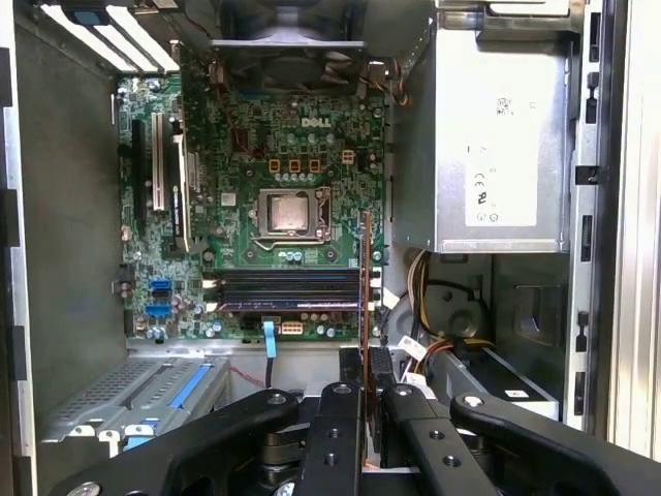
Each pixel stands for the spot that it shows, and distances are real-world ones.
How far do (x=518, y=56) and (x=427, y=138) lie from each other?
0.068m

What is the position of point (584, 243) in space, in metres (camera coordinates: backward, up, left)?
(-0.238, 0.005, -0.149)

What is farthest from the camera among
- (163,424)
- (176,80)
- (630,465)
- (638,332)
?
(176,80)

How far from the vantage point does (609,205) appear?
22.9 cm

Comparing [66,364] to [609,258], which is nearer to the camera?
[609,258]

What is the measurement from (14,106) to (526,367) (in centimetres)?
36.8

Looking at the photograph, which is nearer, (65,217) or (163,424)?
(163,424)

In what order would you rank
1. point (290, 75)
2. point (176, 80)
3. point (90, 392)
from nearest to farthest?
point (290, 75), point (90, 392), point (176, 80)

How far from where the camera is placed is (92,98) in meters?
0.338

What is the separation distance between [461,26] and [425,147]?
7.1cm

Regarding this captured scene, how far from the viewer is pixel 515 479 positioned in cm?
9.5

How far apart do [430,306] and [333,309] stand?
0.329 feet

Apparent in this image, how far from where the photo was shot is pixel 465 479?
0.234ft

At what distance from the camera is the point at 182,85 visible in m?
0.302

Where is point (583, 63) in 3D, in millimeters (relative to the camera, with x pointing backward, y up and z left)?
(-227, 106, -142)

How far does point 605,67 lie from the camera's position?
0.742 feet

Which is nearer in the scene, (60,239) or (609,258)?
(609,258)

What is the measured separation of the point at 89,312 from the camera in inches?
12.99

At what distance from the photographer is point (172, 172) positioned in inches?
12.20

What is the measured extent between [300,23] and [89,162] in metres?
0.214

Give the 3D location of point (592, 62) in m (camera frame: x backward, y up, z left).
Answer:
(-0.228, 0.107, -0.147)

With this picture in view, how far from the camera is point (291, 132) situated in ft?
1.236

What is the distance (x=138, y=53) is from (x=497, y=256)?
0.360m
